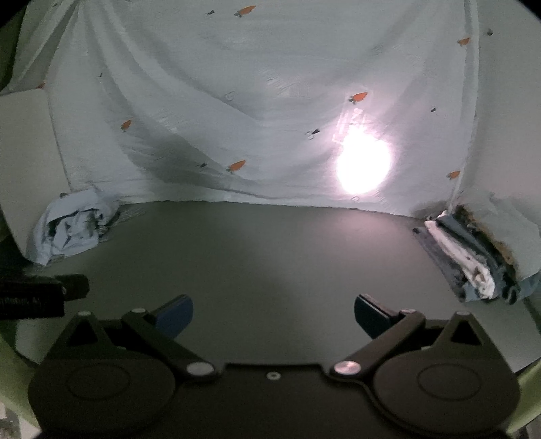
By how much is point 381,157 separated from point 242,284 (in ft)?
2.201

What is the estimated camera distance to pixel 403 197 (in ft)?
3.019

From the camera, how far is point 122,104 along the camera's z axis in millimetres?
757

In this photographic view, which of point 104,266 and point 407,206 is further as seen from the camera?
point 407,206

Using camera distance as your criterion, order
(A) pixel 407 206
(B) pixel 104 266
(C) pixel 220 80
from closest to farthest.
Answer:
(B) pixel 104 266
(C) pixel 220 80
(A) pixel 407 206

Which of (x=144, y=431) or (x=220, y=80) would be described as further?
(x=220, y=80)

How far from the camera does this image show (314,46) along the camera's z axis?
68.0cm

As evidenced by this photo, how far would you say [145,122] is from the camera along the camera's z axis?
0.795 metres

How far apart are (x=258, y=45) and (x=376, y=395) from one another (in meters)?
0.940

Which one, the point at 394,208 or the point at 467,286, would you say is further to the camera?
the point at 394,208

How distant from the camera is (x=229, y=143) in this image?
834mm

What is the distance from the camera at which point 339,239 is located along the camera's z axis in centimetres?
75.8

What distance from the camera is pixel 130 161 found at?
0.873 m

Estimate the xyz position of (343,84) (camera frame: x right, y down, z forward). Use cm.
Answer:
(23.1, -51.9, 73.6)

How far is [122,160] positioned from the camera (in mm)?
865

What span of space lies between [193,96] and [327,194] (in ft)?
2.009

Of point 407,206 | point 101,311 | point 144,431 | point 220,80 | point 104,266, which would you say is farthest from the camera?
point 407,206

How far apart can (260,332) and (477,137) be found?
1108 mm

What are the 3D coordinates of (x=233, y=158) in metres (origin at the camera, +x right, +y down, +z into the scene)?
(-0.150, -0.270, 0.857)

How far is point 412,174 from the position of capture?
2.853ft

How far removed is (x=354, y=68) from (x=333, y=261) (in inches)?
25.93

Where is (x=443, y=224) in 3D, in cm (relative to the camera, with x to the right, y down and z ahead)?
(49.1, -3.2, 62.9)

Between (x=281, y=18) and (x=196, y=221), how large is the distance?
784 mm
